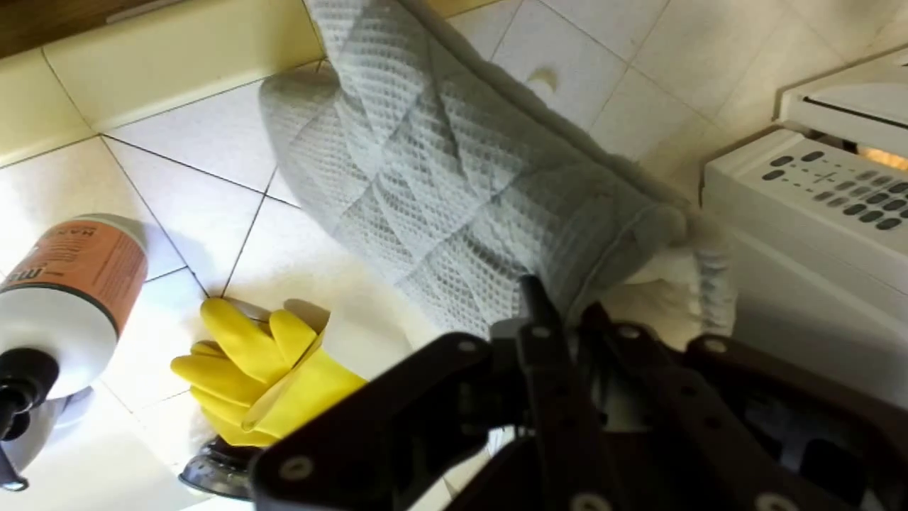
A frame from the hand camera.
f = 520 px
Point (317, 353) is 37 mm above the countertop.
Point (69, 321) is 115 mm above the countertop.
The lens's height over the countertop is 384 mm.
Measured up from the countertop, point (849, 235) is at 156 mm.
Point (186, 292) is 0 mm above the countertop.
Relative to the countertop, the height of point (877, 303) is 184 mm.
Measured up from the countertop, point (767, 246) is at 93 mm.
